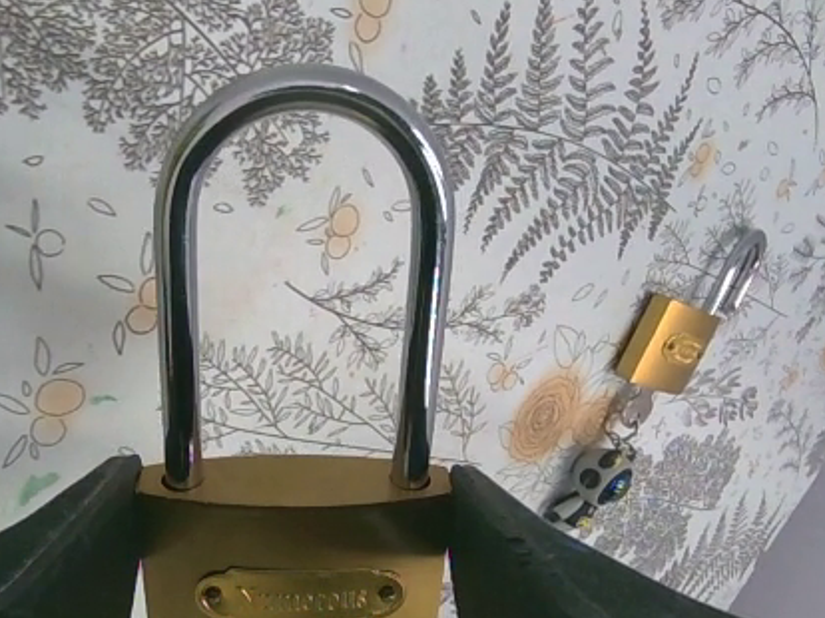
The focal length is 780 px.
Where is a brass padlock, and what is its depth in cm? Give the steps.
Pixel: (291, 567)
Edge pixels: (161, 374), (436, 377)
Size in the image = √((436 − 161)² + (377 − 374)²) = 275 px
Real size ≈ 4.6 cm
Distance = focal length × real size ÷ size in the image = 780 × 4.6 ÷ 275 = 13.0 cm
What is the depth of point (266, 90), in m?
0.117
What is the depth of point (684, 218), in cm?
32.7
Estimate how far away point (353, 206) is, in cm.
22.8
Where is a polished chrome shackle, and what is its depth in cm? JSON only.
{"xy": [337, 90], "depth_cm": 11.5}
